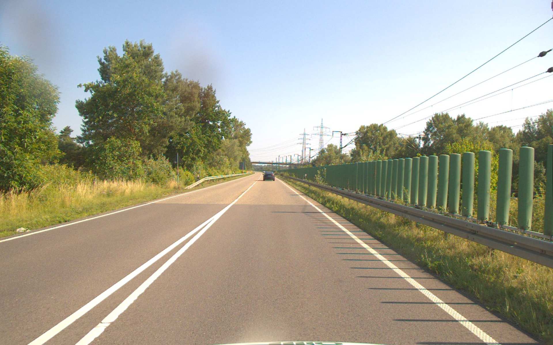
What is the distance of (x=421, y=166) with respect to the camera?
1165 cm

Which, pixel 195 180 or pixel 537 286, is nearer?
pixel 537 286

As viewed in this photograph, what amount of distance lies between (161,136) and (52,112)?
1859cm

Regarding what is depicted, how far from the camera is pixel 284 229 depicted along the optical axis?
12.2m

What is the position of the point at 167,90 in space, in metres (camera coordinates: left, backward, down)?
(8.35, -34.20, -5.56)

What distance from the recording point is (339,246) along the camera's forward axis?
9.60 metres

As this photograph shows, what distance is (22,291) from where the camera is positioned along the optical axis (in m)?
5.87

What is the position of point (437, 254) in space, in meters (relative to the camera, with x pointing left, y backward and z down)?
(-2.69, -7.99, 1.39)

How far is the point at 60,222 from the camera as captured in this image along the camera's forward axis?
13.2 m

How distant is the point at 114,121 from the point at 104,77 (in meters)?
3.21

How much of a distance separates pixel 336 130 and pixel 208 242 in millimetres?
69599

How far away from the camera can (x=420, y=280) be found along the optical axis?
6.65 metres

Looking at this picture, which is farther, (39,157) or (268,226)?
(39,157)

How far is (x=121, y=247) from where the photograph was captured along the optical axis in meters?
9.10

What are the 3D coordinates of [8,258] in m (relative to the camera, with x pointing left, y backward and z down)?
(4.63, -7.89, 1.44)

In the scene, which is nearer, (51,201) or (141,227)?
(141,227)

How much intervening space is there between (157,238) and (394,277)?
5.66 metres

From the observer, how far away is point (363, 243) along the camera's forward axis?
33.2ft

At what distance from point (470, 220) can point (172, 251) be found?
5437 millimetres

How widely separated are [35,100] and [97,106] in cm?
1458

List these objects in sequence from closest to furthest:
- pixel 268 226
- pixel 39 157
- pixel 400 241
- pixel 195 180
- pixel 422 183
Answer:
pixel 400 241
pixel 422 183
pixel 268 226
pixel 39 157
pixel 195 180

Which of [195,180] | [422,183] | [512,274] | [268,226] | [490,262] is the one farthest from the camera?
[195,180]

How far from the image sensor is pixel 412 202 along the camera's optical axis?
1235cm
